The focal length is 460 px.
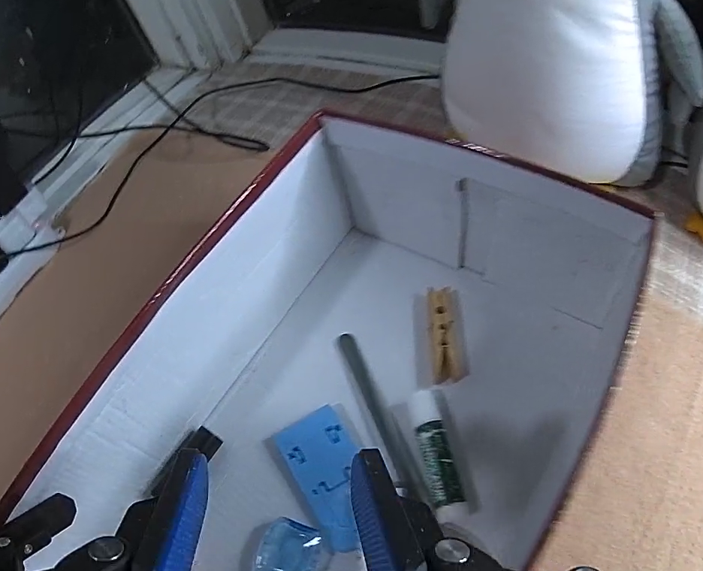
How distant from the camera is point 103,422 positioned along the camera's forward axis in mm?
189

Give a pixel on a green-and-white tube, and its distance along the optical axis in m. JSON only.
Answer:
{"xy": [438, 451], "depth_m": 0.219}

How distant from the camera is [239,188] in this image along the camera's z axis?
0.39m

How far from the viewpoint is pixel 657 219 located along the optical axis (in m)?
0.17

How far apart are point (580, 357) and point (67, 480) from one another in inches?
11.29

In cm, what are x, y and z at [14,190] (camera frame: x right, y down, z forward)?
(-32.3, -10.5, 36.1)

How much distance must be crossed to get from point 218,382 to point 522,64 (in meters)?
0.28

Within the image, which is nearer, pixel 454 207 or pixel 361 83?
pixel 454 207

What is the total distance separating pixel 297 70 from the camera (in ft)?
1.63

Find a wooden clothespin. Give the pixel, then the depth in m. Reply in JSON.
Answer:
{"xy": [442, 336], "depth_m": 0.260}

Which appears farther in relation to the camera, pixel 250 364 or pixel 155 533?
pixel 250 364

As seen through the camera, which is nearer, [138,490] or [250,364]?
[138,490]

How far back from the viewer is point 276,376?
10.79 inches

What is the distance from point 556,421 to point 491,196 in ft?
0.41

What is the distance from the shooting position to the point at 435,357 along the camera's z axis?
25.8 centimetres

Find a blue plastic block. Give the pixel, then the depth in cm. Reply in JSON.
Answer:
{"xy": [320, 460], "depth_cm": 23.3}

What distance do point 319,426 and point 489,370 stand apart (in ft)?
0.33

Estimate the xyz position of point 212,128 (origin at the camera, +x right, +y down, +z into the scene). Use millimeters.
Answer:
(-140, -170, 456)

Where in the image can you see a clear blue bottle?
(288, 554)

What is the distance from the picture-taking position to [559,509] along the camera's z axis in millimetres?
120

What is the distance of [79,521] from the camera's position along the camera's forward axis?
0.19 metres
